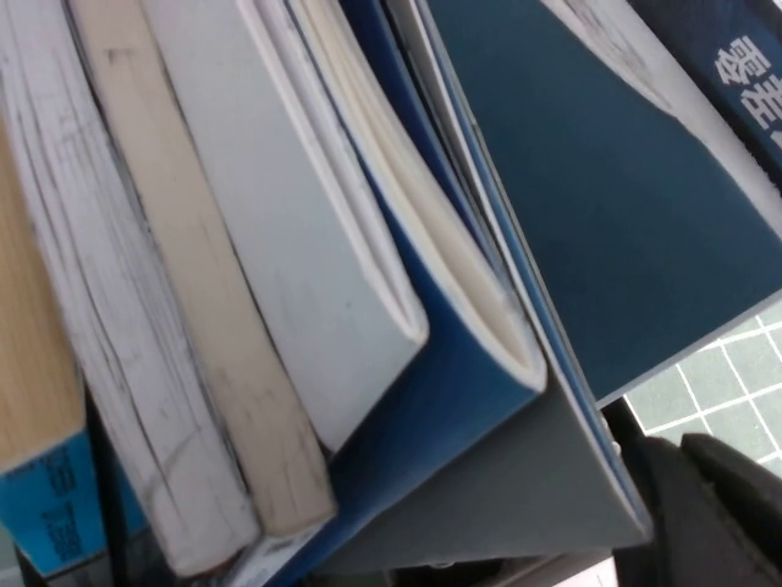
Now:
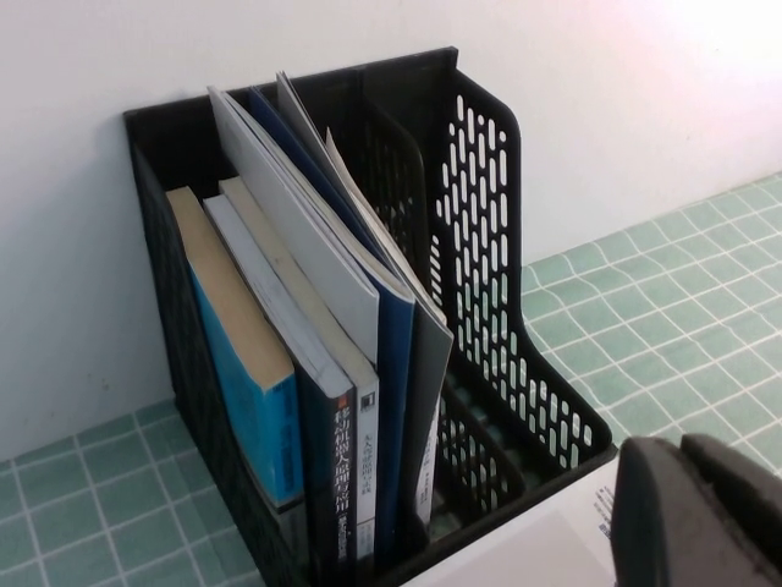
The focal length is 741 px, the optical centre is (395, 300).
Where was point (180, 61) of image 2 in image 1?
out of view
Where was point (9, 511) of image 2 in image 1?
out of view
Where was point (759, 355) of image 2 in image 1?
out of view
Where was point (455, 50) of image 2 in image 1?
out of view
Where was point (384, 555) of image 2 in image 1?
out of view
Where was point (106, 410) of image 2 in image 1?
out of view
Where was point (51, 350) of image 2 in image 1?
out of view
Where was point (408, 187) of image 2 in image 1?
out of view
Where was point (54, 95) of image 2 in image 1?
out of view
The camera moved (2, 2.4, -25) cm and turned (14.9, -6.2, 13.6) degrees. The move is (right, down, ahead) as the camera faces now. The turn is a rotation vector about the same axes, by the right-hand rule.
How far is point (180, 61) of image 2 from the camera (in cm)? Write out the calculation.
In image 1: out of view, so can't triangulate
Depth ≈ 45.4 cm
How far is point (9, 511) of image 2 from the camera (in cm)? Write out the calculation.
In image 1: out of view, so can't triangulate
Depth ≈ 57.3 cm
